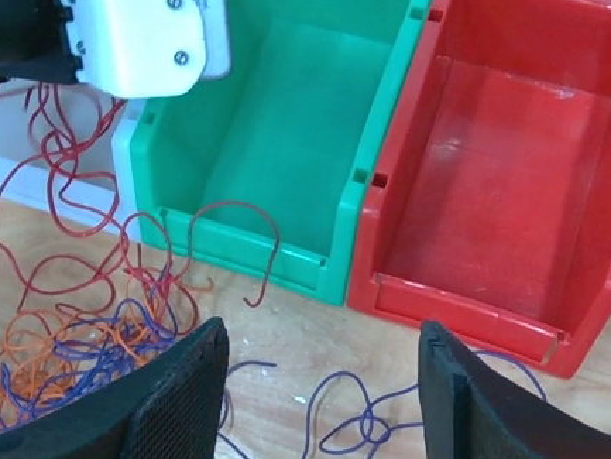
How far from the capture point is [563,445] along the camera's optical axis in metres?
0.071

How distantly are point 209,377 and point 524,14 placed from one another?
10.31 inches

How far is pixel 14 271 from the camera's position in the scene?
0.393 m

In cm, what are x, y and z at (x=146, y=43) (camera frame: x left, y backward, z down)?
(5.8, -23.1, -6.8)

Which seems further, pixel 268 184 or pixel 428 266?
pixel 268 184

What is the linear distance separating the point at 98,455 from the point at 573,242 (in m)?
0.310

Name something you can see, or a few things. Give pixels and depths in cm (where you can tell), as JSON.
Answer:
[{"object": "loose purple cable", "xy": [377, 431]}, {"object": "red bin", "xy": [518, 150], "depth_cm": 35.0}]

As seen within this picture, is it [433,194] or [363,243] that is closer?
[363,243]

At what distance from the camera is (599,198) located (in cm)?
30.9

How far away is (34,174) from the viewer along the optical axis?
14.09 inches

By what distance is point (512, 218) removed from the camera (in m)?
0.341

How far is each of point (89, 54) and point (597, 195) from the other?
0.830 ft

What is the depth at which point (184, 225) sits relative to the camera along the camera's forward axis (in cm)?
32.9

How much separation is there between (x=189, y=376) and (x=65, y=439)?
0.042 metres

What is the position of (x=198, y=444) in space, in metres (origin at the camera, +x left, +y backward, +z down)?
(0.022, -0.124, 0.044)

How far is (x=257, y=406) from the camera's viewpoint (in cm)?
34.2

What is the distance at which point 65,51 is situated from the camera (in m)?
0.268

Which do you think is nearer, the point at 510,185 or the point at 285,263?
the point at 285,263
